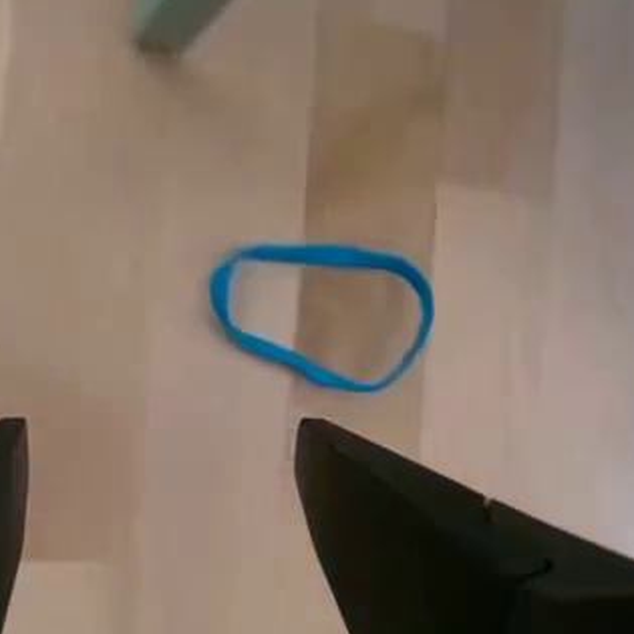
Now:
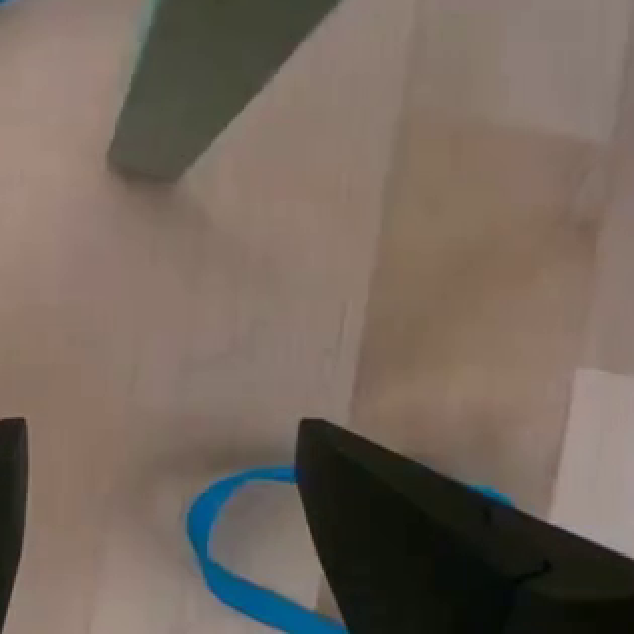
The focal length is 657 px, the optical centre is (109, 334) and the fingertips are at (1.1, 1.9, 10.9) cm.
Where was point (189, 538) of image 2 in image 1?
[213, 305]
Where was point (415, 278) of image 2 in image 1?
[336, 131]
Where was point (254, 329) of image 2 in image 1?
[240, 164]
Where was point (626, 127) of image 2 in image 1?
[455, 29]
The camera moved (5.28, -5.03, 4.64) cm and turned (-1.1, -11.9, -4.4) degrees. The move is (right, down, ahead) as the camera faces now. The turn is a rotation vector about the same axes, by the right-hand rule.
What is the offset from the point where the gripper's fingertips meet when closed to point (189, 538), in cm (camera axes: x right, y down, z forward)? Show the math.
Match in image 1: (213, 305)
Lens distortion: small
With the camera's turn undone = (213, 305) rotated by (1.1, 11.9, 4.4) degrees = (362, 304)
Disparity in y = 304 - 538 = -234 px
Pixels from centre = 304 - 334 = -30 px
Depth = (focal length * move down - pixels from centre * move ahead) / disparity = (657 * (-5.03) - (-30) * 4.64) / (-234) = (-3304.71 - (-139.2)) / (-234) = -3165.51 / (-234) = 13.5 cm
Right of the camera = (x - centre x) * depth / focal length = (189 - 109) * 13.5 / 657 = 1.6 cm
Down from the camera = (y - centre y) * depth / focal length = (538 - 334) * 13.5 / 657 = 4.2 cm
Offset = (right, down, depth) - fingertips = (1.6, 4.2, 13.5) - (1.1, 1.9, 10.9) = (0.5, 2.3, 2.6) cm
Would the fingertips close on that exact spot? no
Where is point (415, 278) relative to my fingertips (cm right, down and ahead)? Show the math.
Match in image 1: (336, 131)
Lens distortion: small
With the camera's turn undone = (336, 131) rotated by (1.1, 11.9, 4.4) degrees = (523, 121)
Disparity in y = 121 - 278 = -157 px
Pixels from centre = 121 - 334 = -213 px
Depth = (focal length * move down - pixels from centre * move ahead) / disparity = (657 * (-5.03) - (-213) * 4.64) / (-157) = (-3304.71 - (-988.32)) / (-157) = -2316.39 / (-157) = 14.8 cm
Right of the camera = (x - centre x) * depth / focal length = (415 - 109) * 14.8 / 657 = 6.9 cm
Down from the camera = (y - centre y) * depth / focal length = (278 - 334) * 14.8 / 657 = -1.3 cm
Offset = (right, down, depth) - fingertips = (6.9, -1.3, 14.8) - (1.1, 1.9, 10.9) = (5.8, -3.2, 3.9) cm
Would the fingertips close on that exact spot? no
